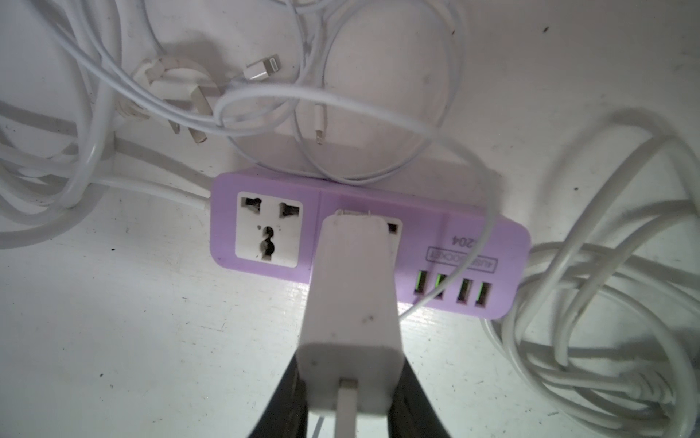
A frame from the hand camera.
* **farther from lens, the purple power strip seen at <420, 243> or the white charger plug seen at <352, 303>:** purple power strip
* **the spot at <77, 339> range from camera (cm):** 18.9
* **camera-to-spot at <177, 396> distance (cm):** 19.5
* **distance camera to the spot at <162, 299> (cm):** 17.5
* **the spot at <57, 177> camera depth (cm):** 15.9
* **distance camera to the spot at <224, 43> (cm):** 13.4
